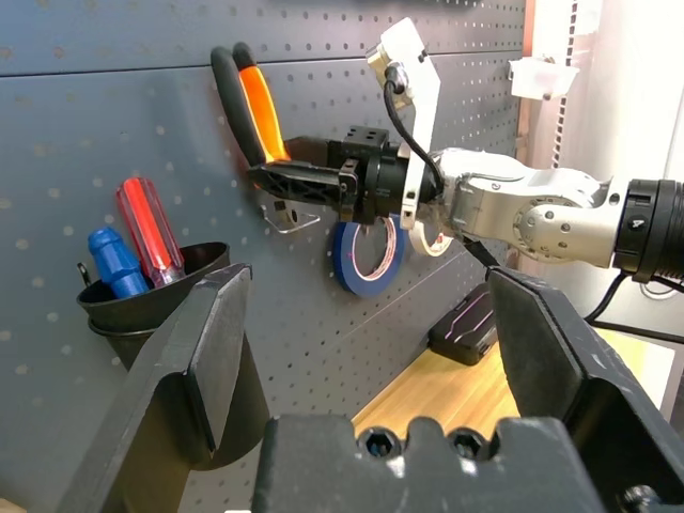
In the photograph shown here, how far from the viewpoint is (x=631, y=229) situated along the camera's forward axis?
0.25 m

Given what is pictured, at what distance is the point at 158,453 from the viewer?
0.247 feet

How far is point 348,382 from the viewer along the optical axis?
51.1 centimetres

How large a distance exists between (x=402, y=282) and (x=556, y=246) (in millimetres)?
294

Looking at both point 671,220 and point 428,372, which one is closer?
point 671,220

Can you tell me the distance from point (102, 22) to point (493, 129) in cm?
58.2

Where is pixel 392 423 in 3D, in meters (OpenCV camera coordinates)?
(0.064, 0.205, 0.520)

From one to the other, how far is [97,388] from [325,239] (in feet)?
0.77

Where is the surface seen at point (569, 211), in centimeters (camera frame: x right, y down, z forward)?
(14.1, -2.9, 26.0)

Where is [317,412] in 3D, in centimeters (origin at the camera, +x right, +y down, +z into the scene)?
(-2.6, 17.4, 47.7)

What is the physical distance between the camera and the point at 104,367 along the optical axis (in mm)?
289

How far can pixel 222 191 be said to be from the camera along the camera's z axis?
13.10 inches

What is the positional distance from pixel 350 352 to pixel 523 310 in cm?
41.2

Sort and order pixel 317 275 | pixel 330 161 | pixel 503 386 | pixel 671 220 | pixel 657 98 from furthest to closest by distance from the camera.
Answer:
pixel 657 98, pixel 503 386, pixel 317 275, pixel 330 161, pixel 671 220

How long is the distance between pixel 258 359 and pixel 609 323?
2.906 ft

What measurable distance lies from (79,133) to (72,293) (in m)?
0.10

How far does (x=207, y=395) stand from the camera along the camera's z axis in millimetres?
89

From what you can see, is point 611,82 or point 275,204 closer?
point 275,204

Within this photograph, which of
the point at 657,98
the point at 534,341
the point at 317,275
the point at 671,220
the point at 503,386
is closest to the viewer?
the point at 534,341

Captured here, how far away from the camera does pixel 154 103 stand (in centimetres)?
28.1

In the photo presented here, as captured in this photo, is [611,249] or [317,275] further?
[317,275]

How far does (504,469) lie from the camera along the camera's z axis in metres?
0.06

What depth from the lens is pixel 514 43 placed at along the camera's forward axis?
67.6cm
